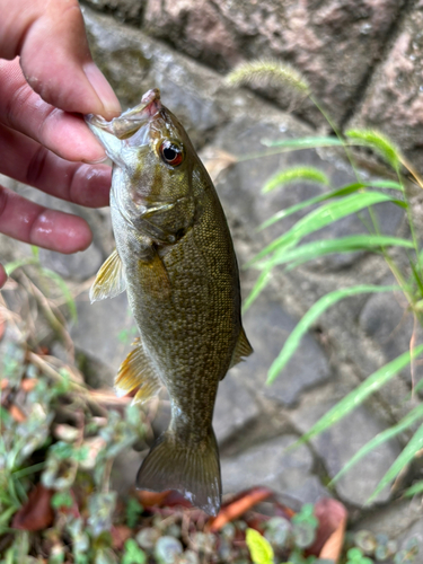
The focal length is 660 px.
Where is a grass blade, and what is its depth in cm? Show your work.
Position in the image: (334, 248)
Endpoints: (258, 263), (411, 241)
Apparent size = √((411 - 258)² + (263 - 241)²) = 155 px
Physical size ≈ 9.0 cm
Distance = focal length × physical size / apparent size = 660 × 9.0 / 155 = 38.3 cm
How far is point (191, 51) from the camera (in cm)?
46.2
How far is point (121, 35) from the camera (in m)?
0.466
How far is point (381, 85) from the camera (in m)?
0.415
